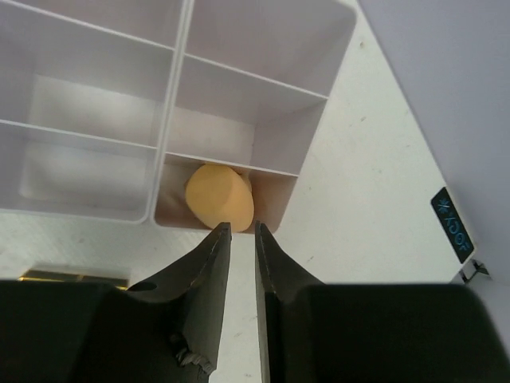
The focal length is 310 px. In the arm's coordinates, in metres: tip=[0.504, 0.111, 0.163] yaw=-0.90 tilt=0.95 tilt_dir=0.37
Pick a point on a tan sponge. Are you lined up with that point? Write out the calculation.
Tan sponge: at (220, 195)
Going straight down, the gripper lands at: (210, 221)
Offset right in the picture ≈ 0.004 m
Offset up in the picture ≈ 0.017 m
Picture right, in the arm's axes = (cos(yaw), sin(yaw)) = (cos(-0.90), sin(-0.90)) = (0.622, -0.783)
Picture up, in the arm's axes = (-sin(yaw), cos(yaw)) = (0.783, 0.622)
Move = offset right × picture right + offset up × picture up = 0.004 × (0.622, -0.783) + 0.017 × (0.783, 0.622) = (0.016, 0.007) m
Target = tip + move = (0.504, 0.111) + (0.016, 0.007) = (0.520, 0.118) m
Length of the move = √(0.016² + 0.007²) = 0.017 m
Lined up (within 0.02 m)? 0.017 < 0.02, so yes
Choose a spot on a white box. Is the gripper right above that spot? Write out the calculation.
White box: at (163, 132)
Going straight down, the gripper lands at: (210, 221)
Offset right in the picture ≈ -0.032 m
Offset up in the picture ≈ 0.053 m
Picture right, in the arm's axes = (cos(yaw), sin(yaw)) = (cos(-0.90), sin(-0.90)) = (0.622, -0.783)
Picture up, in the arm's axes = (-sin(yaw), cos(yaw)) = (0.783, 0.622)
Move = offset right × picture right + offset up × picture up = -0.032 × (0.622, -0.783) + 0.053 × (0.783, 0.622) = (0.022, 0.058) m
Target = tip + move = (0.504, 0.111) + (0.022, 0.058) = (0.526, 0.169) m
Length of the move = √(0.022² + 0.058²) = 0.062 m
Lined up (within 0.02 m)? 0.062 ≥ 0.02, so no
